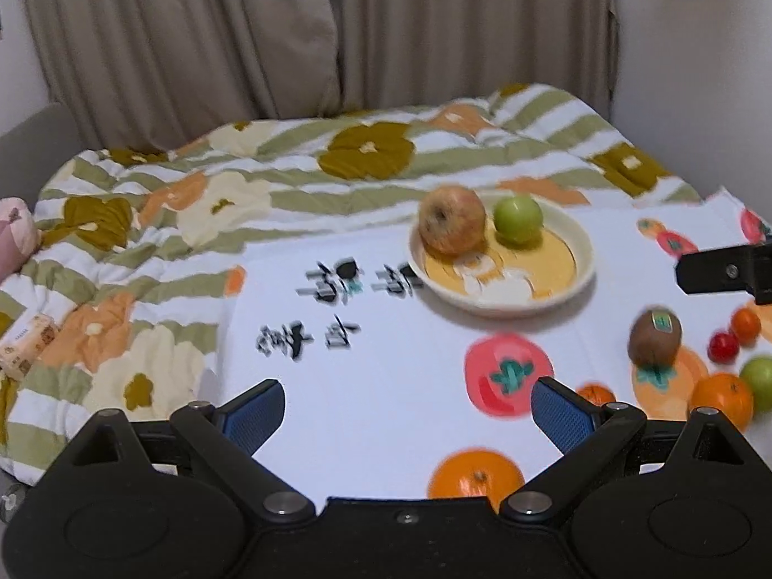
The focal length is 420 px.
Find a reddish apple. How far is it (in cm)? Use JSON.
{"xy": [451, 227], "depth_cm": 40.7}
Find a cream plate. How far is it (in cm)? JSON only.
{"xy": [576, 260], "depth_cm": 41.9}
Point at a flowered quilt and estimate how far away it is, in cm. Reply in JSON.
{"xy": [193, 194], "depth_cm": 99.0}
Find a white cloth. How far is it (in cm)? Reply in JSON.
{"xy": [371, 360], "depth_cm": 35.9}
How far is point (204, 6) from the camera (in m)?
1.011
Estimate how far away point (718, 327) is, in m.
0.345
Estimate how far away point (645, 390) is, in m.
0.306
